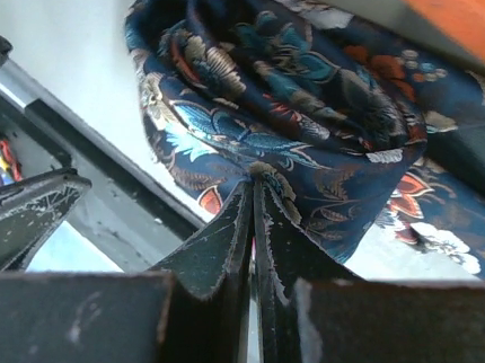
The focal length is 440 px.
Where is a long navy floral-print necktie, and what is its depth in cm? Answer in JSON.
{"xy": [269, 82], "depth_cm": 12.7}
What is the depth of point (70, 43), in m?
0.234
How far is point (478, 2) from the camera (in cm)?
7.0
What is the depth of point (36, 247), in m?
0.140
